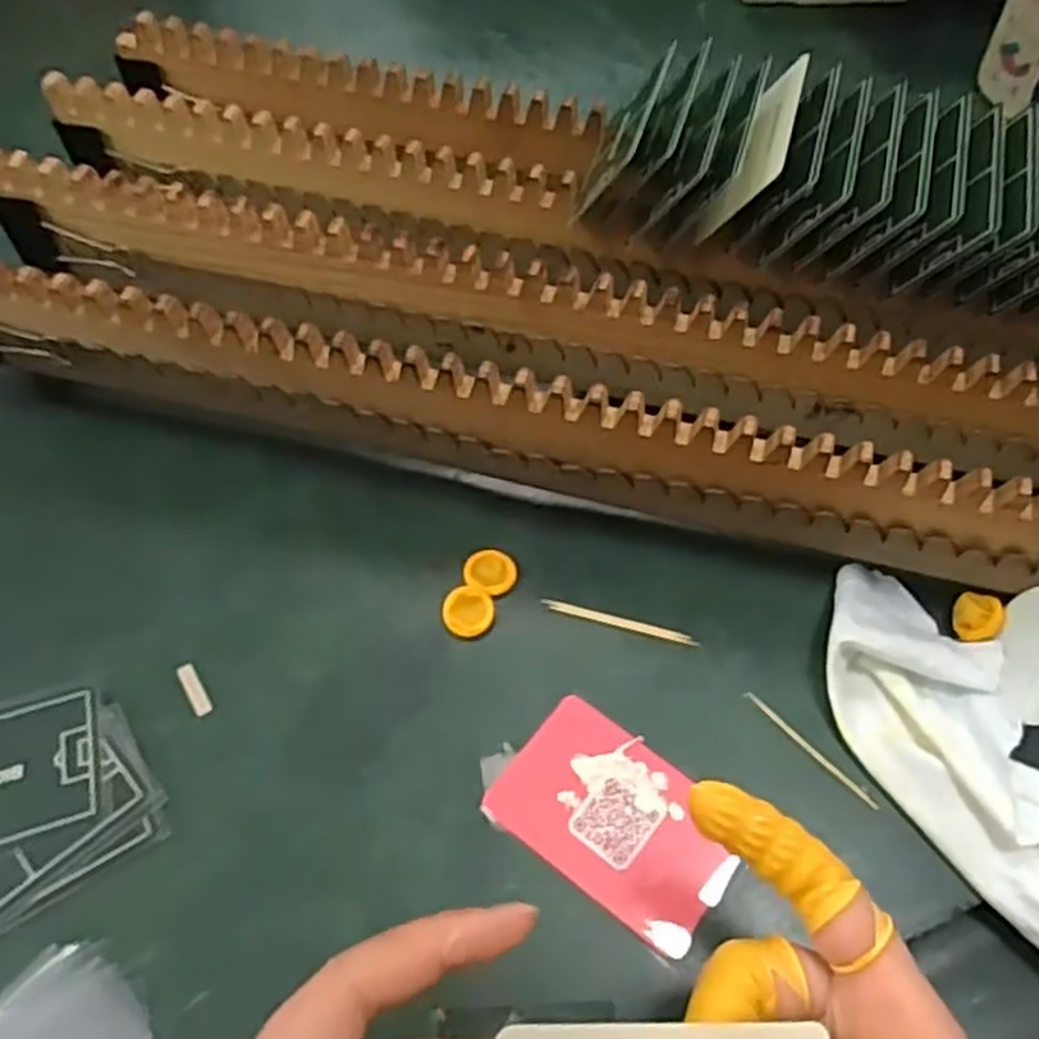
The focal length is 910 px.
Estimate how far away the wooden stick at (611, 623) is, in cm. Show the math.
Edges: (540, 602), (698, 643)
Real size ≈ 6.6 cm
Size in pixels = √((698 − 540)² + (643 − 602)²) = 163 px
Depth = focal length × real size / size in pixels = 910 × 6.6 / 163 = 36.8 cm
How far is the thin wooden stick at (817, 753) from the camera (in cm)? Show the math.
Edges: (745, 692), (879, 810)
Real size ≈ 6.8 cm
Size in pixels = √((879 − 745)² + (810 − 692)²) = 179 px
Depth = focal length × real size / size in pixels = 910 × 6.8 / 179 = 34.6 cm
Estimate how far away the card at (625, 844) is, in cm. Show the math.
Edges: (521, 747), (720, 902)
Real size ≈ 9.1 cm
Size in pixels = √((720 − 521)² + (902 − 747)²) = 252 px
Depth = focal length × real size / size in pixels = 910 × 9.1 / 252 = 32.9 cm
